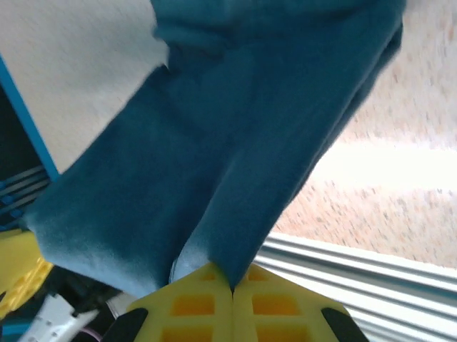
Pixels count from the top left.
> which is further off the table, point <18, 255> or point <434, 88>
Point <18, 255>.
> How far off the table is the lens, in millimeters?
242 mm.
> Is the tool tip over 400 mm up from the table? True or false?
False.
